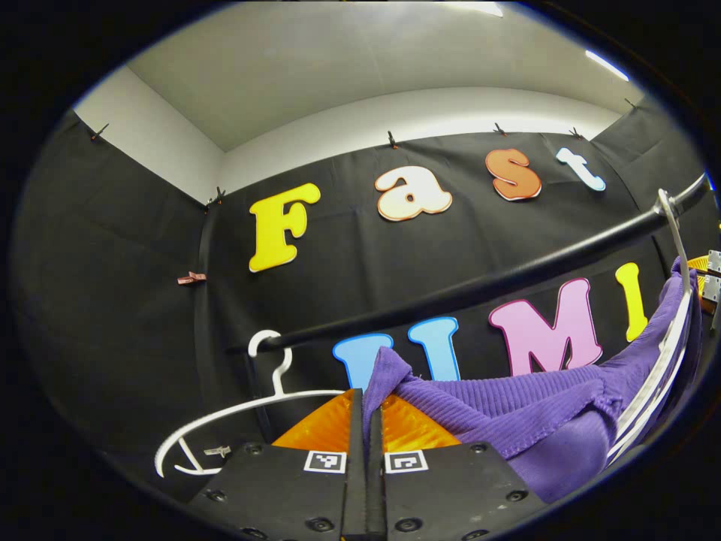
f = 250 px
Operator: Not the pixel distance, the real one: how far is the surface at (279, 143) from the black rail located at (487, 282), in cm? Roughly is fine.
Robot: Somewhere around 181 cm.
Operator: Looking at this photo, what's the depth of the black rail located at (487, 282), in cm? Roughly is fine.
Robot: 13 cm.
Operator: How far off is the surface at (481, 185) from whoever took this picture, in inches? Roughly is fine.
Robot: 26 in from the camera.
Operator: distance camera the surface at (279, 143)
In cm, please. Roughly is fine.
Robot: About 144 cm from the camera.
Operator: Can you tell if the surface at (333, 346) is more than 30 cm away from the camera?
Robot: Yes
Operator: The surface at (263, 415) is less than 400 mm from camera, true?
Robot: Yes
